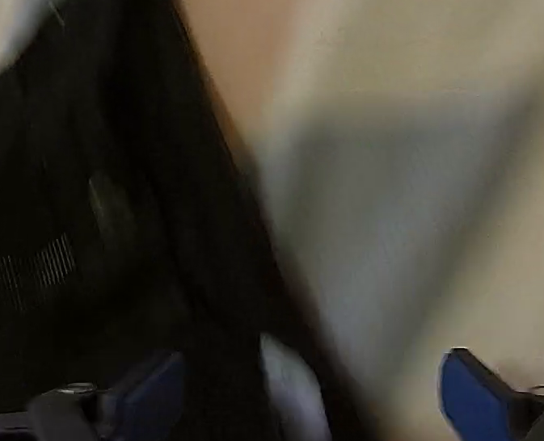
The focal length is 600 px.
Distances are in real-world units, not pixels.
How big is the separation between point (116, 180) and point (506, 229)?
14.4cm

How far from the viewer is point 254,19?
0.25 meters

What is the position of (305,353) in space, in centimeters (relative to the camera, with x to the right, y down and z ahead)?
(1.0, 4.1, 18.2)

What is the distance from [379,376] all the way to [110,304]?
101mm

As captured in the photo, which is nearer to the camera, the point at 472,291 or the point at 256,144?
the point at 472,291

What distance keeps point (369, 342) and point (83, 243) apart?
11.6 cm

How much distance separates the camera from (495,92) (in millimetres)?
193

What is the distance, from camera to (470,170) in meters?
0.19

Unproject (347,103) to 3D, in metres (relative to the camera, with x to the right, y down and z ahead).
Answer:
(0.027, -0.042, 0.217)

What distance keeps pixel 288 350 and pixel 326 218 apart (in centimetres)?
5.0

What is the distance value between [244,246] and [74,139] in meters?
0.09

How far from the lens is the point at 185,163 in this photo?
0.727ft

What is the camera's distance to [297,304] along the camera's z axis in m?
0.20

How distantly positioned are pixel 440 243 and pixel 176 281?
0.09 m

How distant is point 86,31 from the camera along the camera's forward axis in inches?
10.13

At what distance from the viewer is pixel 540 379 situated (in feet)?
0.53

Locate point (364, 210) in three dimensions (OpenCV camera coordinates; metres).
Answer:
(0.031, -0.003, 0.202)

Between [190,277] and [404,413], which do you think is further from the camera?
[190,277]

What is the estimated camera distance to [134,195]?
22.5 cm

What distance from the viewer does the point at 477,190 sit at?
7.38 inches
